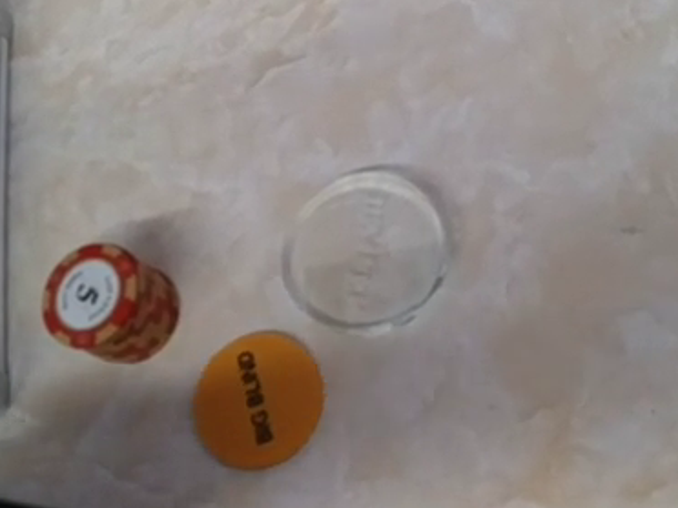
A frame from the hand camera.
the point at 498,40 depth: 357 millimetres
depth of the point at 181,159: 383 millimetres
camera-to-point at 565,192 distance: 325 millimetres
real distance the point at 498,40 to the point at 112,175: 171 millimetres
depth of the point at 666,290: 300 millimetres
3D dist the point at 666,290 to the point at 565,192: 51 millimetres
